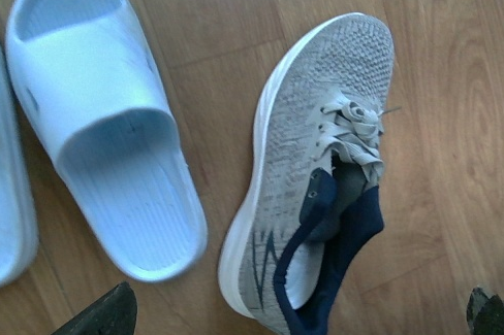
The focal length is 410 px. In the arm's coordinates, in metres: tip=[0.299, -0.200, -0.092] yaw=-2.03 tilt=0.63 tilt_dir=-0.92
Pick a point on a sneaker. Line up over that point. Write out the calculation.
Sneaker: at (309, 212)
Going straight down, the gripper lands at: (177, 243)
Gap right in the picture ≈ 0.070 m
Gap up in the picture ≈ 0.025 m
Picture right, in the arm's axes = (cos(yaw), sin(yaw)) = (cos(-2.03), sin(-2.03)) = (-0.443, -0.896)
Picture up, in the arm's axes = (-sin(yaw), cos(yaw)) = (0.896, -0.443)
Move = gap right × picture right + gap up × picture up = 0.070 × (-0.443, -0.896) + 0.025 × (0.896, -0.443) = (-0.009, -0.074) m
Target = tip + move = (0.299, -0.200) + (-0.009, -0.074) = (0.290, -0.274) m
Distance to move = √((-0.009)² + (-0.074)²) = 0.075 m
Lined up already (within 0.02 m)? 0.075 ≥ 0.02, so no
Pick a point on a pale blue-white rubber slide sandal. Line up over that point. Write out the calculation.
Pale blue-white rubber slide sandal: at (84, 73)
Going straight down, the gripper lands at: (177, 243)
Gap right in the picture ≈ -0.067 m
Gap up in the picture ≈ 0.112 m
Picture right, in the arm's axes = (cos(yaw), sin(yaw)) = (cos(-2.03), sin(-2.03)) = (-0.443, -0.896)
Picture up, in the arm's axes = (-sin(yaw), cos(yaw)) = (0.896, -0.443)
Move = gap right × picture right + gap up × picture up = -0.067 × (-0.443, -0.896) + 0.112 × (0.896, -0.443) = (0.130, 0.010) m
Target = tip + move = (0.299, -0.200) + (0.130, 0.010) = (0.429, -0.190) m
Distance to move = √(0.130² + 0.010²) = 0.130 m
Lined up already (within 0.02 m)? 0.130 ≥ 0.02, so no
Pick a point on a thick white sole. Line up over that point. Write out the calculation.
Thick white sole: at (233, 250)
Going straight down, the gripper lands at: (177, 243)
Gap right in the picture ≈ 0.043 m
Gap up in the picture ≈ -0.006 m
Picture right, in the arm's axes = (cos(yaw), sin(yaw)) = (cos(-2.03), sin(-2.03)) = (-0.443, -0.896)
Picture up, in the arm's axes = (-sin(yaw), cos(yaw)) = (0.896, -0.443)
Move = gap right × picture right + gap up × picture up = 0.043 × (-0.443, -0.896) + (-0.006) × (0.896, -0.443) = (-0.024, -0.036) m
Target = tip + move = (0.299, -0.200) + (-0.024, -0.036) = (0.275, -0.236) m
Distance to move = √((-0.024)² + (-0.036)²) = 0.043 m
Lined up already (within 0.02 m)? 0.043 ≥ 0.02, so no
